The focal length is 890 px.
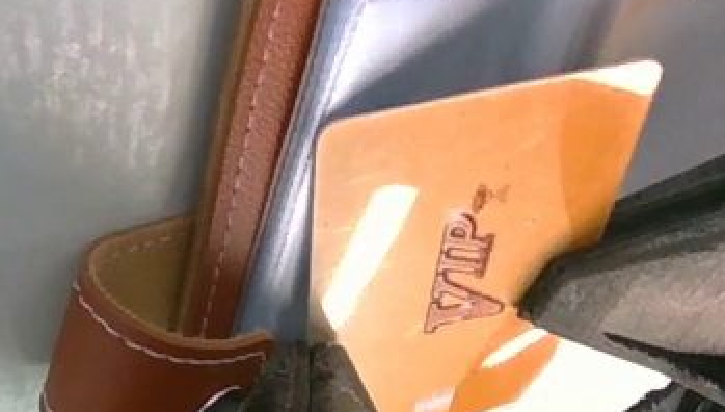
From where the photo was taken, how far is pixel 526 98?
0.132m

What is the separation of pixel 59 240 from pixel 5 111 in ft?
0.065

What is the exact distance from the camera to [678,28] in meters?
0.182

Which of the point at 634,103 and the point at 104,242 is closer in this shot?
the point at 104,242

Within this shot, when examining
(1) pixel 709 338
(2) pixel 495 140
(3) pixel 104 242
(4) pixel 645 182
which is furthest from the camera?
(4) pixel 645 182

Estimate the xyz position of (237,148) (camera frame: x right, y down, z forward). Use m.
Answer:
(-0.016, -0.007, 0.113)

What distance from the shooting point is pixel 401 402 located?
16.4 centimetres

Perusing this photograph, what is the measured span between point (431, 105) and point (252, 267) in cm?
3.4

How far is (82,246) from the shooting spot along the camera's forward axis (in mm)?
109

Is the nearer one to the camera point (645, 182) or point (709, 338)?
point (709, 338)

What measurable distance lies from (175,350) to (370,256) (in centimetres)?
3.9

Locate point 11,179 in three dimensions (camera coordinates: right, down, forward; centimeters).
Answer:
(-3.9, -0.3, 9.6)

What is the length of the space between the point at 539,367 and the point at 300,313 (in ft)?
0.221

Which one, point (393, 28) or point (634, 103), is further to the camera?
point (634, 103)

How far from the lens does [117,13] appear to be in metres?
0.096

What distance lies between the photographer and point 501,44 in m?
0.142

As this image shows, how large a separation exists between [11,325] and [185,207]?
27 millimetres

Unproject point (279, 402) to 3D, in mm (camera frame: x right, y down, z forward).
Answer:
(-10, 25, 110)

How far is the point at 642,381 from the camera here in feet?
1.247

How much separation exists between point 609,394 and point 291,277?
254 mm

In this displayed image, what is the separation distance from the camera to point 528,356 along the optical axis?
178 millimetres

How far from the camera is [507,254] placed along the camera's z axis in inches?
5.97

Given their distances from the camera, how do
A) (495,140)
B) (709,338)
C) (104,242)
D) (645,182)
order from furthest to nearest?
(645,182), (709,338), (495,140), (104,242)
